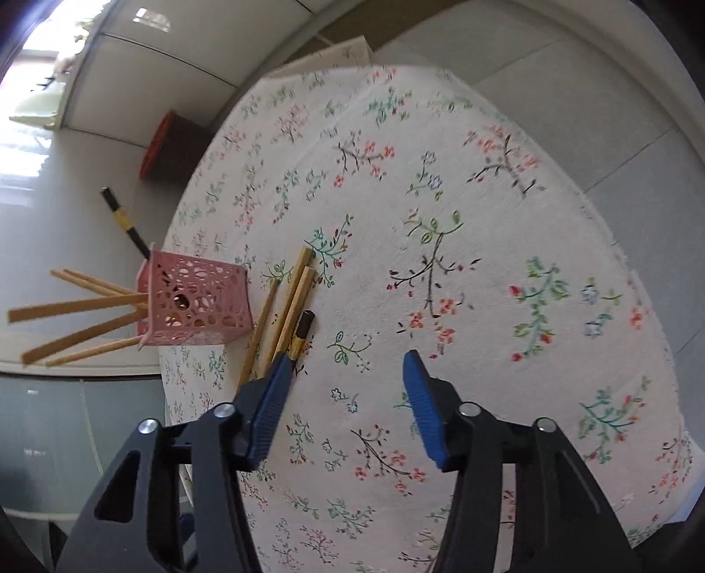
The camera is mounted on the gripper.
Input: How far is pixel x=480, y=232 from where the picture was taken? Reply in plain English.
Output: In this image, the depth of pixel x=480, y=232 is roughly 5.3 inches.
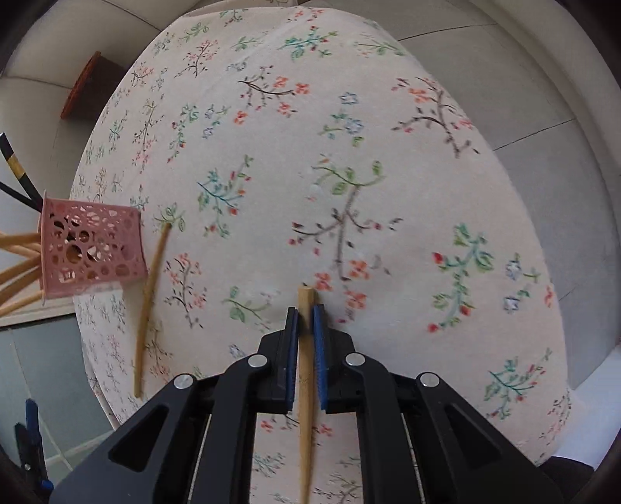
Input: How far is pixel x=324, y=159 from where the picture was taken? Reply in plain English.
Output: In this image, the depth of pixel x=324, y=159 is roughly 4.6 inches.
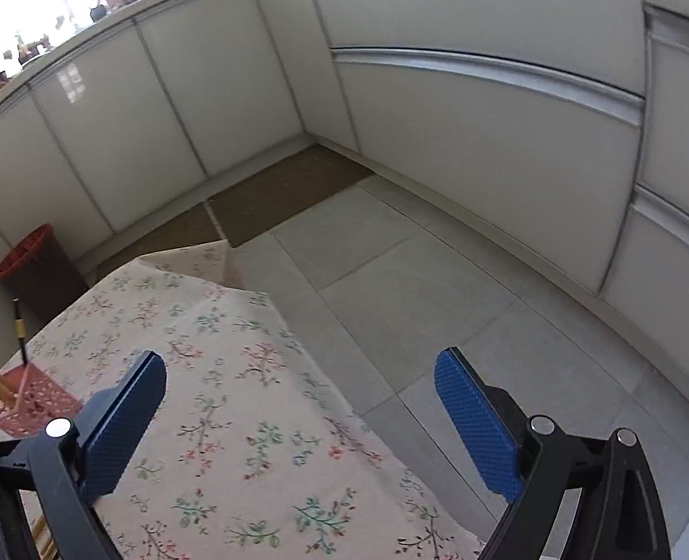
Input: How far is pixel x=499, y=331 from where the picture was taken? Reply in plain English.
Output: In this image, the depth of pixel x=499, y=331 is roughly 22.3 inches.
